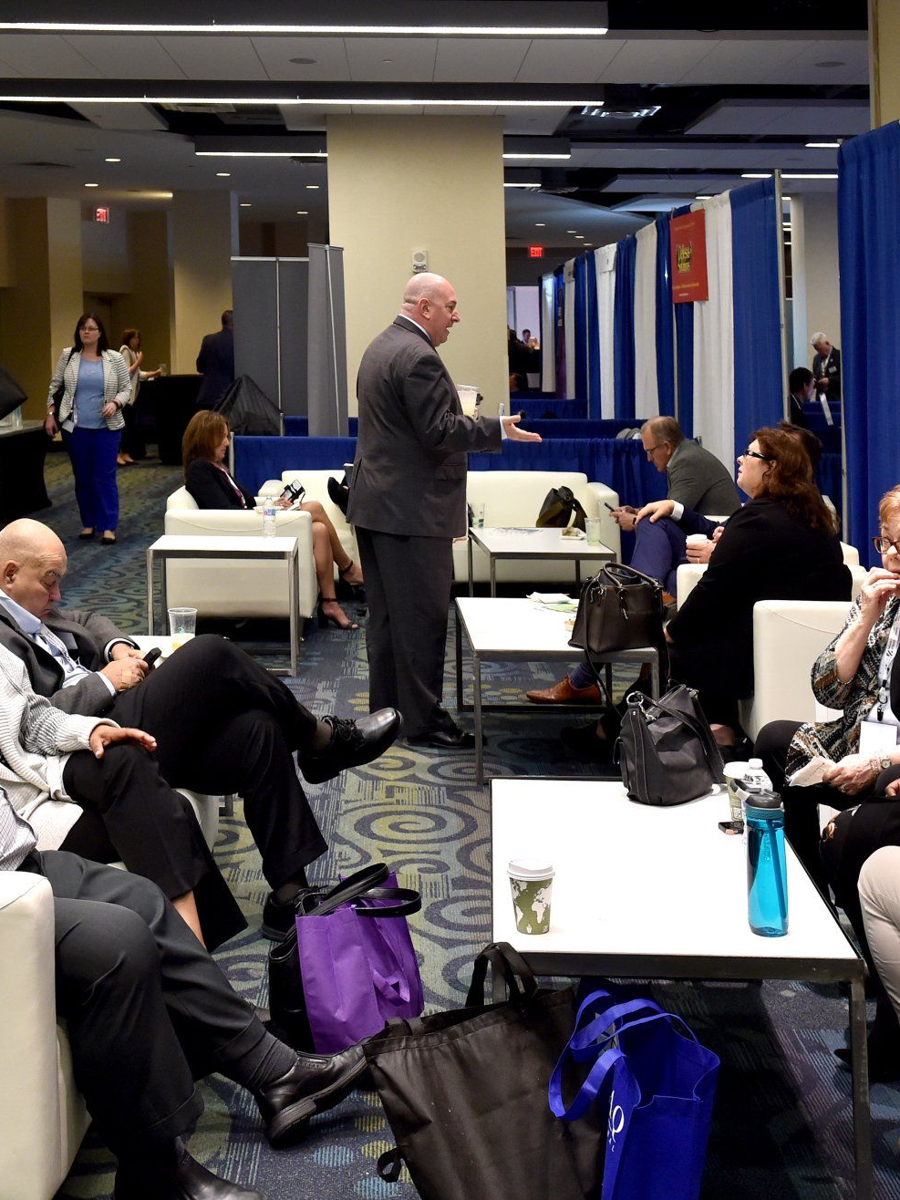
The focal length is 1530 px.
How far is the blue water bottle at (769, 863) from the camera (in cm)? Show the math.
Edge pixels: (764, 791), (769, 936)
Actual size ≈ 22.9 cm
Apparent size = √((769 − 764)² + (936 − 791)²) = 145 px
Depth = focal length × actual size / apparent size = 1530 × 22.9 / 145 = 241.6 cm
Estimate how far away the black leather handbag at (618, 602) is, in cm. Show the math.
Edge pixels: (577, 611), (666, 611)
Actual size ≈ 27.8 cm
Apparent size = 666 − 577 = 89 px
Depth = focal length × actual size / apparent size = 1530 × 27.8 / 89 = 477.9 cm
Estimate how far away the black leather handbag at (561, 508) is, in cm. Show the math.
Edge pixels: (537, 517), (587, 517)
Actual size ≈ 25.3 cm
Apparent size = 587 − 537 = 50 px
Depth = focal length × actual size / apparent size = 1530 × 25.3 / 50 = 774.2 cm
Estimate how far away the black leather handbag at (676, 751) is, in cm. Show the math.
Edge pixels: (673, 684), (673, 805)
Actual size ≈ 25.1 cm
Apparent size = 805 − 684 = 121 px
Depth = focal length × actual size / apparent size = 1530 × 25.1 / 121 = 317.4 cm
